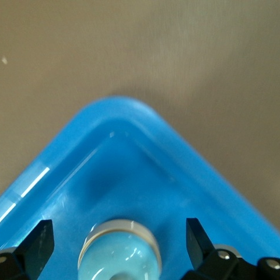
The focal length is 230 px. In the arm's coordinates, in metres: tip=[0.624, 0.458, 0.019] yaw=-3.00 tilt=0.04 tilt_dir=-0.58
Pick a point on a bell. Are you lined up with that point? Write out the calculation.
Bell: at (119, 252)
Where the gripper would land: (121, 213)
Error right in the image ≈ 0.001 m
Error up in the image ≈ -0.017 m
Image right, in the arm's axes = (cos(yaw), sin(yaw)) = (cos(-3.00), sin(-3.00)) = (-0.990, -0.141)
Image up, in the arm's axes = (-sin(yaw), cos(yaw)) = (0.141, -0.990)
Move = error right · image right + error up · image up = 0.001 · (-0.990, -0.141) + (-0.017) · (0.141, -0.990) = (-0.003, 0.017) m
Goal = tip + move = (0.624, 0.458) + (-0.003, 0.017) = (0.621, 0.475) m
Length of the move = √((-0.003)² + 0.017²) = 0.017 m
Lined up (within 0.02 m)? 0.017 < 0.02, so yes
